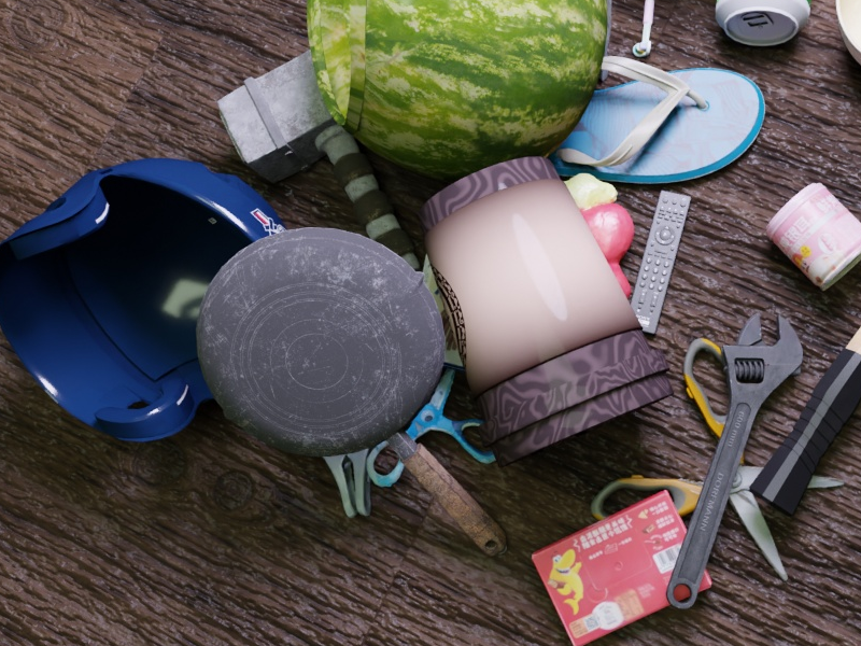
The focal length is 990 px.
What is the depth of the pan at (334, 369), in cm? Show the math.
Opposite edges: (205, 381), (502, 530)
Physical size parallel to the image plane ≈ 27.8 cm
Apparent size = √((502 − 205)² + (530 − 381)²) = 332 px
Distance from the camera = focal length × physical size ÷ apparent size = 990 × 27.8 ÷ 332 = 82.9 cm
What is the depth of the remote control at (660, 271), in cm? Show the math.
Opposite edges: (681, 193), (643, 331)
Physical size parallel to the image plane ≈ 13.6 cm
Apparent size = √((681 − 643)² + (331 − 193)²) = 143 px
Distance from the camera = focal length × physical size ÷ apparent size = 990 × 13.6 ÷ 143 = 94.2 cm
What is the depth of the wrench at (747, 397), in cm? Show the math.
Opposite edges: (789, 322), (667, 598)
Physical size parallel to the image plane ≈ 26.2 cm
Apparent size = √((789 − 667)² + (598 − 322)²) = 302 px
Distance from the camera = focal length × physical size ÷ apparent size = 990 × 26.2 ÷ 302 = 85.9 cm
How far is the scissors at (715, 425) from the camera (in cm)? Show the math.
Opposite edges: (711, 339), (597, 520)
Physical size parallel to the image plane ≈ 19.1 cm
Apparent size = √((711 − 597)² + (520 − 339)²) = 214 px
Distance from the camera = focal length × physical size ÷ apparent size = 990 × 19.1 ÷ 214 = 88.4 cm
